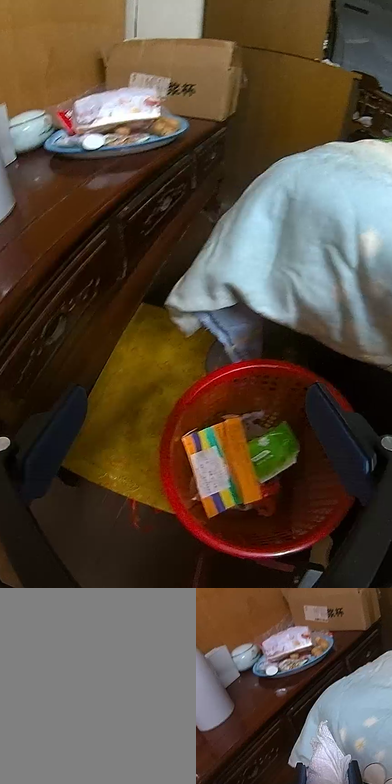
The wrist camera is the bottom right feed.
From this vantage point, how far off is the spot at pixel (213, 683) (inches)? Answer in JSON.
Answer:
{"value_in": 24.2}
From this vantage point, how far off is the spot at pixel (294, 589) (inches)? Answer in JSON.
Answer:
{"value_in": 39.7}
From this vantage point, how far off is the spot at pixel (229, 645) (inches)? Answer in JSON.
Answer:
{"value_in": 38.1}
From this vantage point, how far off is the spot at pixel (363, 589) (inches)? Answer in JSON.
Answer:
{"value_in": 32.5}
From this vantage point, how far off is the spot at pixel (367, 701) (inches)? Answer in JSON.
Answer:
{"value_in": 12.4}
From this vantage point, how far off is the spot at pixel (309, 781) (inches)? Answer in JSON.
Answer:
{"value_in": 4.3}
